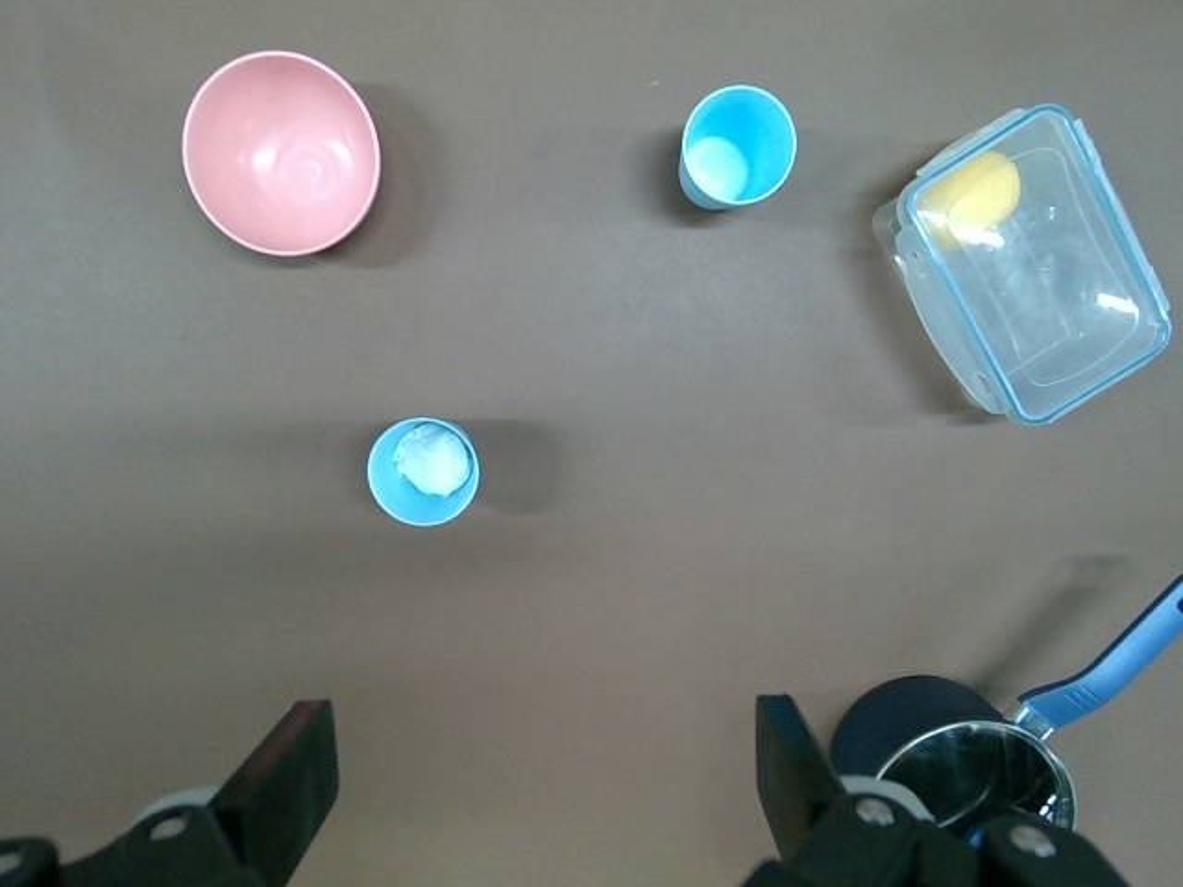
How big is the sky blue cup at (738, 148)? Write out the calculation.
Real size ≈ 8.8 cm
Opposite edges: (738, 85), (738, 206)
Size in pixels = 206 − 85 = 121 px
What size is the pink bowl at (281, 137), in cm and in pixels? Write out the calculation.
Real size ≈ 13.5 cm
Opposite edges: (281, 52), (281, 254)
Size in pixels = 254 − 52 = 202 px
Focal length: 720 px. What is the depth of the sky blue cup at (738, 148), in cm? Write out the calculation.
Depth = focal length × real size ÷ size in pixels = 720 × 8.8 ÷ 121 = 52.4 cm
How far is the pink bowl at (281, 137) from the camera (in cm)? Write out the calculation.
Depth = focal length × real size ÷ size in pixels = 720 × 13.5 ÷ 202 = 48.1 cm
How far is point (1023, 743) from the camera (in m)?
0.56
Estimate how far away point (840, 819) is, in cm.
10.3
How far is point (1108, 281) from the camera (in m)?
0.52
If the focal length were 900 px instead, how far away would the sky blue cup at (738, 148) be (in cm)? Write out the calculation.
Depth = focal length × real size ÷ size in pixels = 900 × 8.8 ÷ 121 = 65.5 cm
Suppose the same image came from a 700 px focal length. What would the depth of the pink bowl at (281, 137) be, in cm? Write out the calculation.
Depth = focal length × real size ÷ size in pixels = 700 × 13.5 ÷ 202 = 46.8 cm
